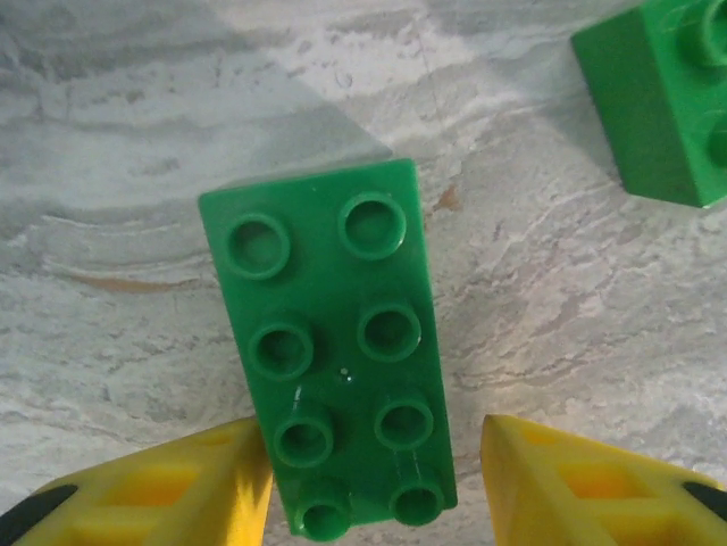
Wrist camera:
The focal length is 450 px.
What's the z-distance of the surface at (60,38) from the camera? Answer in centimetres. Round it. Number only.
7

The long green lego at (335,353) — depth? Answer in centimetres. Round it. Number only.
7

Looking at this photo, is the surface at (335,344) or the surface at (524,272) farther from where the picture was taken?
surface at (524,272)

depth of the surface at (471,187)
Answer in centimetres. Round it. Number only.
8

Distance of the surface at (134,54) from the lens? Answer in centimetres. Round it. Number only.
7

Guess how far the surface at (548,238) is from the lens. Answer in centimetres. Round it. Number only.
9

